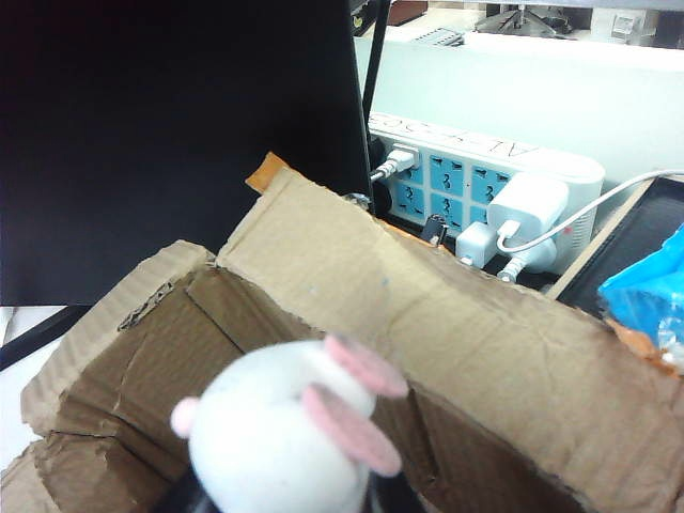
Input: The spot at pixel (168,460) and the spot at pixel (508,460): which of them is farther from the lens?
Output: The spot at pixel (168,460) is further.
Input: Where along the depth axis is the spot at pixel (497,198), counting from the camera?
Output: The camera is 36 centimetres from the spot at pixel (497,198).
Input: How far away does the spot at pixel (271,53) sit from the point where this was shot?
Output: The depth is 26 centimetres.
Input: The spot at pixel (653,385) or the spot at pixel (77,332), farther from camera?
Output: The spot at pixel (77,332) is further away.
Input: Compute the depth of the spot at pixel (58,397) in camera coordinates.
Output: Roughly 20 centimetres.
